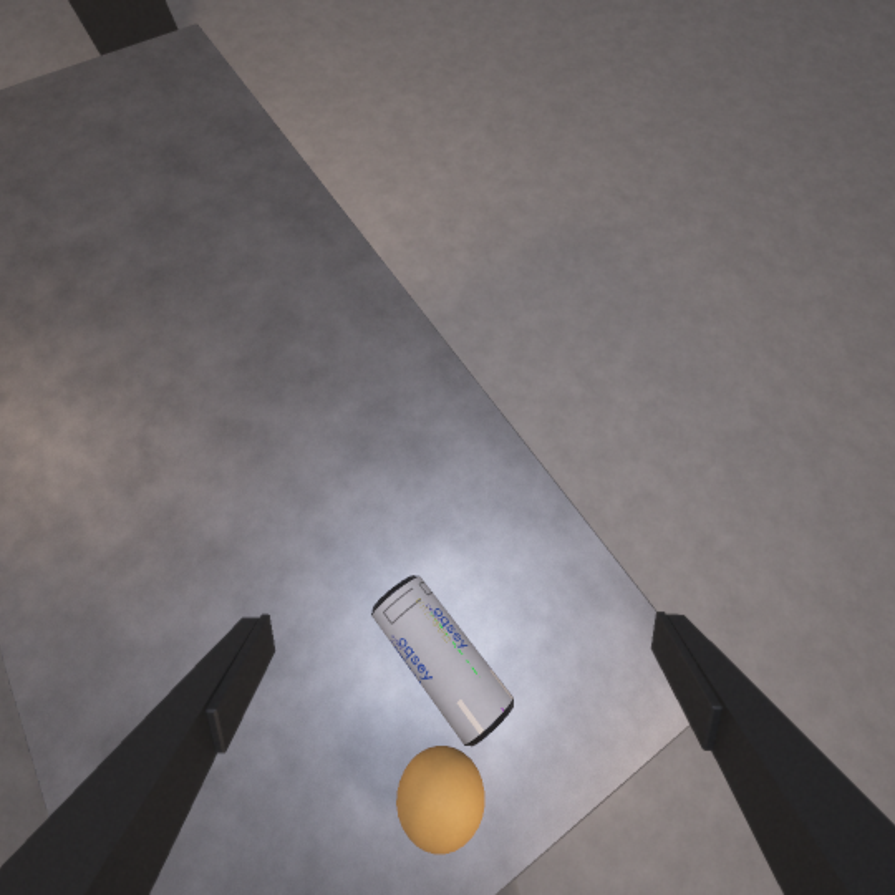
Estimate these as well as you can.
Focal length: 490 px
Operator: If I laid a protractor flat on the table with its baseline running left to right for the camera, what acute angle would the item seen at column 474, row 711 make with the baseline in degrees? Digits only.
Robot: 51
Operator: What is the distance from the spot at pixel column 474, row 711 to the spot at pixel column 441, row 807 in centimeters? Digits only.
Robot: 6.4
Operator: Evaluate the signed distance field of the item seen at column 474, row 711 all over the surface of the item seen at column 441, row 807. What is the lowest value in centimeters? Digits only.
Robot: 0.5
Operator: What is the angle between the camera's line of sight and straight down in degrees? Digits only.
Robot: 23
